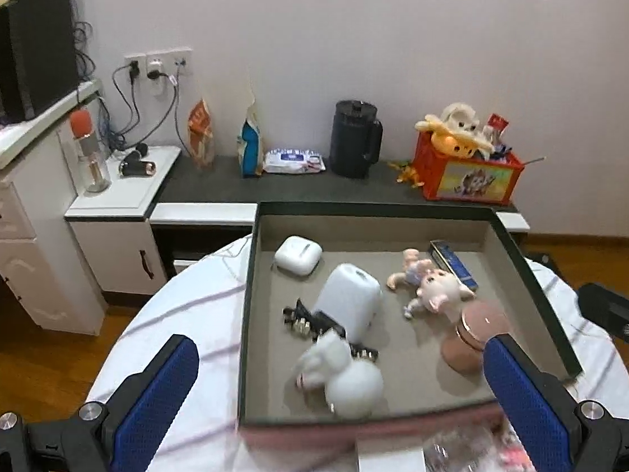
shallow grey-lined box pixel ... x=526, y=277
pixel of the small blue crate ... Not in view.
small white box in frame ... True.
